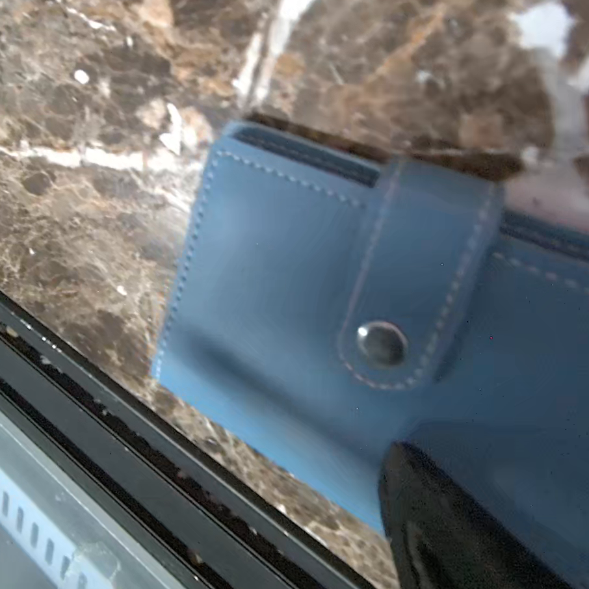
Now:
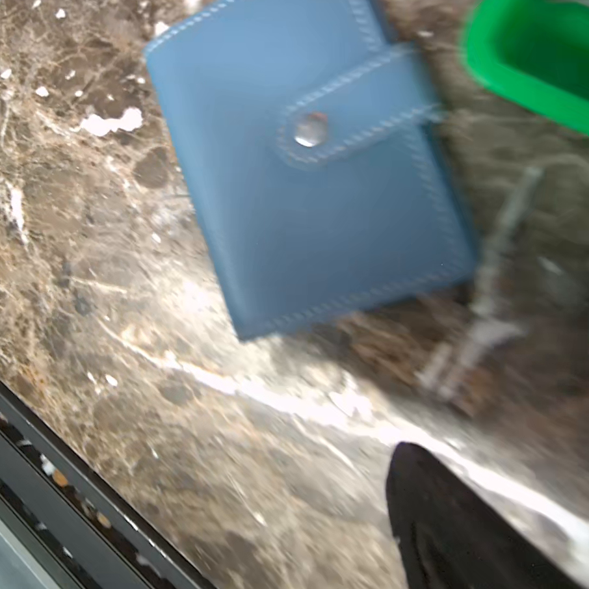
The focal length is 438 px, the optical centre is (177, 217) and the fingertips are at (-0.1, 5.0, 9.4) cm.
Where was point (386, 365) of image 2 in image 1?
[204, 82]
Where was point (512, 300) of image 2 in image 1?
out of view
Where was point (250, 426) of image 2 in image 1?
[99, 196]
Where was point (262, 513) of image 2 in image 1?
[122, 284]
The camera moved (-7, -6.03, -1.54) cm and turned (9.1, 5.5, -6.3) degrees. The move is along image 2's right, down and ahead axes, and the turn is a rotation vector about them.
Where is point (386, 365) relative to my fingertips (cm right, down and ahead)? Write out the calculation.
Same point in image 1: (204, 82)
Lens distortion: small
Corrected for the turn = (204, 82) rotated by (-9.1, -5.5, 6.3) degrees = (172, 157)
Parallax in x = 172 − 386 = -214 px
Pixels from centre = 172 − 177 = -5 px
Depth = (focal length × move right − pixels from centre × move ahead) ÷ parallax = (438 × (-7) − (-5) × (-1.54)) ÷ (-214) = (-3066 − 7.7) ÷ (-214) = -3073.7 ÷ (-214) = 14.4 cm
Right of the camera ≈ 6.9 cm
Down from the camera ≈ 4.5 cm
From the fingertips = (right, down, depth) − fingertips = (6.9, 4.5, 14.4) − (-0.1, 5.0, 9.4) = (7.0, -0.5, 5.0) cm
Between the fingers? no
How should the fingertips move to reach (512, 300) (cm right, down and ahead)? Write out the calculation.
Same point in image 1: out of view, so can't triangulate
Depth by eye ≈ 12.7 cm
Right of the camera ≈ 9.7 cm
Down from the camera ≈ 2.2 cm
From the fingertips = (right, down, depth) − fingertips = (9.7, 2.2, 12.7) − (-0.1, 5.0, 9.4) = (9.8, -2.8, 3.3) cm
Between the fingers? no
